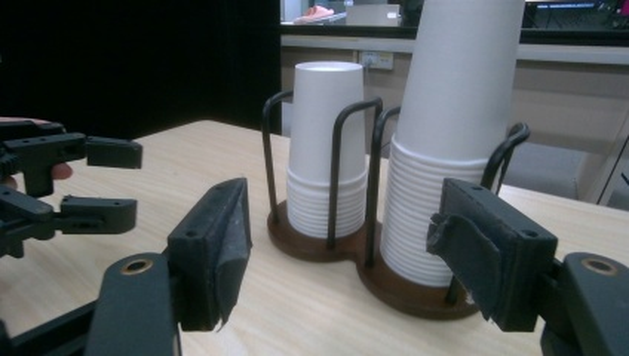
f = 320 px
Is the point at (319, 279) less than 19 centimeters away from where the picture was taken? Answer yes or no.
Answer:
no
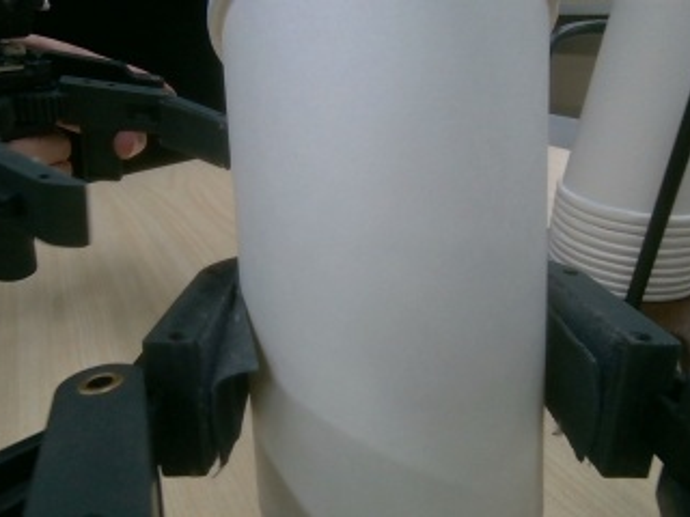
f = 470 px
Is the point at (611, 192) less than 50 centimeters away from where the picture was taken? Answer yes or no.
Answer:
yes
